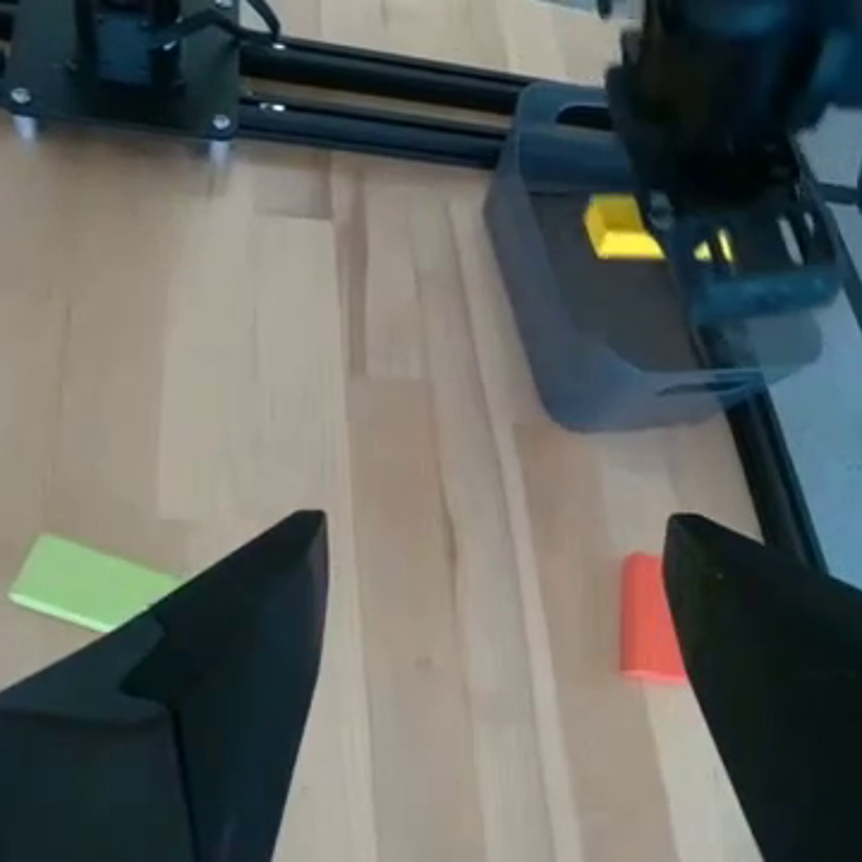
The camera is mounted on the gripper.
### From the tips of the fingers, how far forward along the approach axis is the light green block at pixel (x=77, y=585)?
The forward offset of the light green block at pixel (x=77, y=585) from the gripper's fingertips along the gripper's axis is 186 mm.

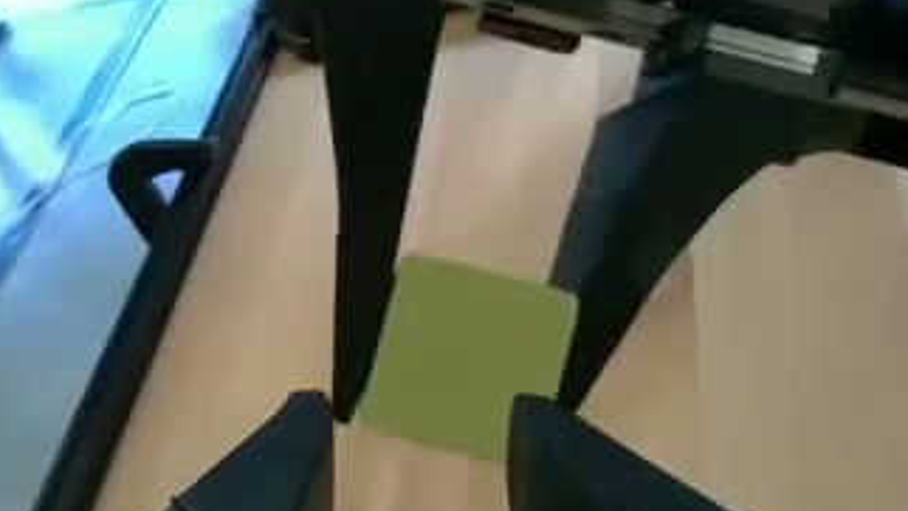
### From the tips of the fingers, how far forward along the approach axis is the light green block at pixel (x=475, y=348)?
The forward offset of the light green block at pixel (x=475, y=348) from the gripper's fingertips along the gripper's axis is 46 mm.

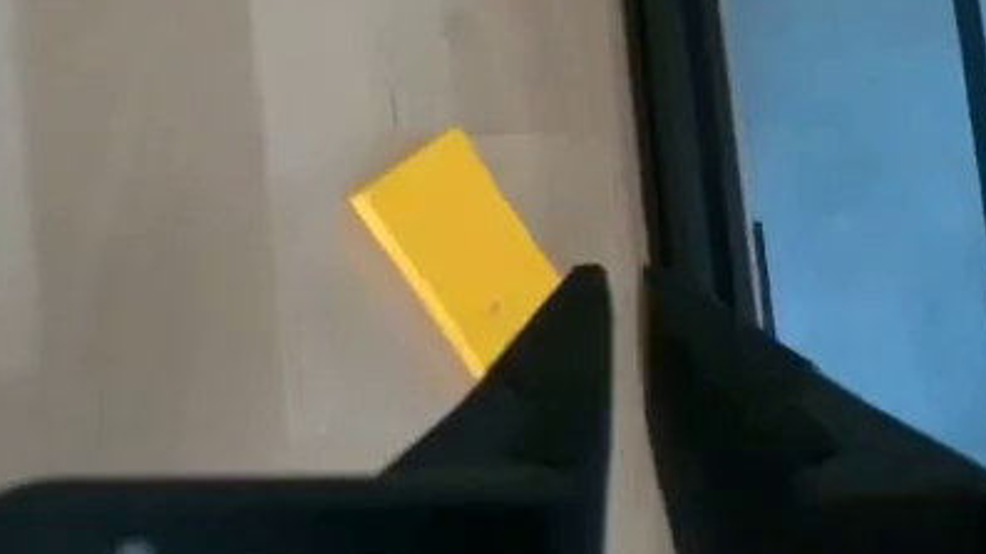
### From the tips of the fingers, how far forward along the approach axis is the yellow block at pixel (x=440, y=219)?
The forward offset of the yellow block at pixel (x=440, y=219) from the gripper's fingertips along the gripper's axis is 77 mm.

